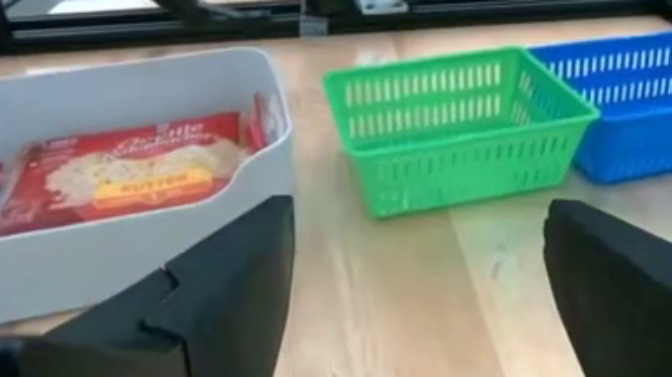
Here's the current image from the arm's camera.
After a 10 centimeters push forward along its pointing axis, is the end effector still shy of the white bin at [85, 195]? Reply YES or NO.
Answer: YES.
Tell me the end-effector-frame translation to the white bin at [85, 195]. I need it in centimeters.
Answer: Left: 15.7 centimeters, down: 9.0 centimeters, forward: 17.6 centimeters.
